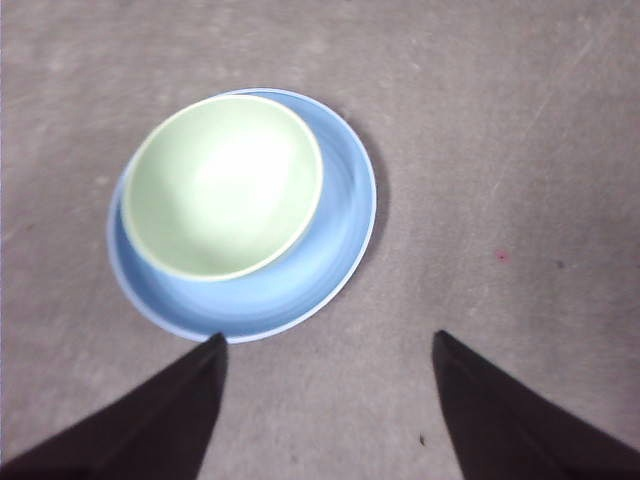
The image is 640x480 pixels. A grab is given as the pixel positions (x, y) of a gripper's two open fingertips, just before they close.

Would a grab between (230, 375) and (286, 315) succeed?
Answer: No

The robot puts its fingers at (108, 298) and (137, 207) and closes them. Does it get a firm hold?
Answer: No

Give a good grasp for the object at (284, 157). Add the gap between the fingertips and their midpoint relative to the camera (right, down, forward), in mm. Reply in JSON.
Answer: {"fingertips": [[186, 317], [218, 224]], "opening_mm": 69, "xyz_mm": [-88, 22, 317]}

